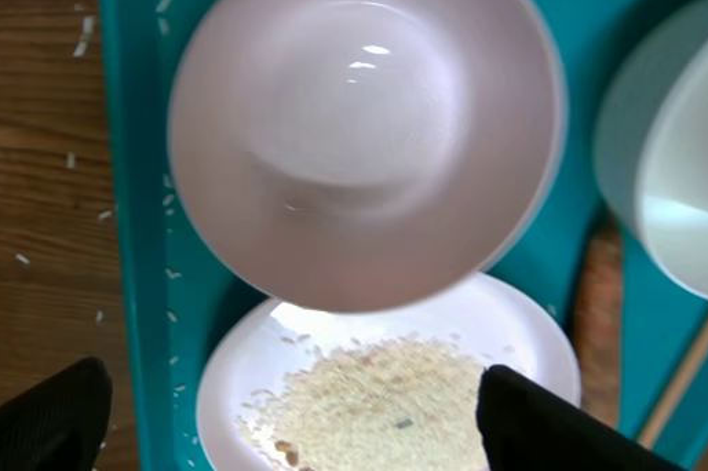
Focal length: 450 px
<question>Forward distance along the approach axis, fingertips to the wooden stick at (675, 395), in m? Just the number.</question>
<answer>0.105</answer>
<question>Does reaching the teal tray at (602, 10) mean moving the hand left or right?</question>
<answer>right</answer>
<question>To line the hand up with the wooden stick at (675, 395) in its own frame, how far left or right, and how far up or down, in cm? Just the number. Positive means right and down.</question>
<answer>[20.6, 11.7]</answer>
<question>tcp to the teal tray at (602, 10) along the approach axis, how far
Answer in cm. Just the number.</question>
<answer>11.5</answer>
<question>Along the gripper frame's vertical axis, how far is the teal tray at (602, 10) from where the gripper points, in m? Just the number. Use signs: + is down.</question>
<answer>-0.071</answer>
